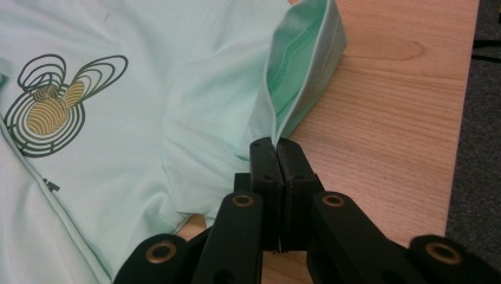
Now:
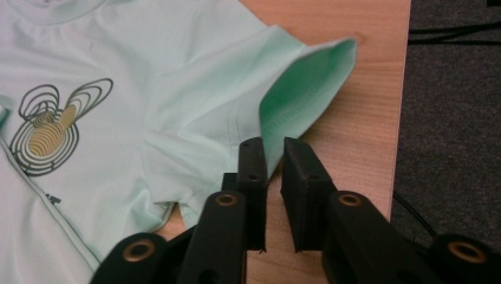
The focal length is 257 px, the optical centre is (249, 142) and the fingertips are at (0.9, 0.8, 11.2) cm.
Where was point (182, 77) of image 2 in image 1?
[211, 68]
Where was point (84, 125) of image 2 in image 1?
[92, 107]
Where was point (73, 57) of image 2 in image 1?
[85, 26]
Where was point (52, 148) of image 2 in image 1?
[53, 127]
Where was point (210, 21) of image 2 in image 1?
[244, 9]
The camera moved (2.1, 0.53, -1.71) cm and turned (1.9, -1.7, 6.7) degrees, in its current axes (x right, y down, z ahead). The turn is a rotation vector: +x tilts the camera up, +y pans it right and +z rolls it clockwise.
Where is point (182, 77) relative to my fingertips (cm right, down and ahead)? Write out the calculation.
In image 1: (211, 68)
Lens distortion: small
With the camera's turn undone = (211, 68) rotated by (-1.9, 1.7, -6.7) degrees = (211, 82)
Disparity in x = 211 − 182 = 29 px
Pixels from centre = 211 − 249 = -38 px
Depth = (focal length × move right − pixels from centre × move ahead) / disparity = (257 × 2.1 − (-38) × (-1.71)) / 29 = (539.7 − 64.98) / 29 = 474.72 / 29 = 16.4 cm
Right of the camera = (x − centre x) × depth / focal length = (182 − 249) × 16.4 / 257 = -4.3 cm
Down from the camera = (y − centre y) × depth / focal length = (77 − 142) × 16.4 / 257 = -4.1 cm
From the fingertips = (right, down, depth) − fingertips = (-4.3, -4.1, 16.4) − (0.9, 0.8, 11.2) = (-5.2, -4.9, 5.2) cm
Between the fingers? no
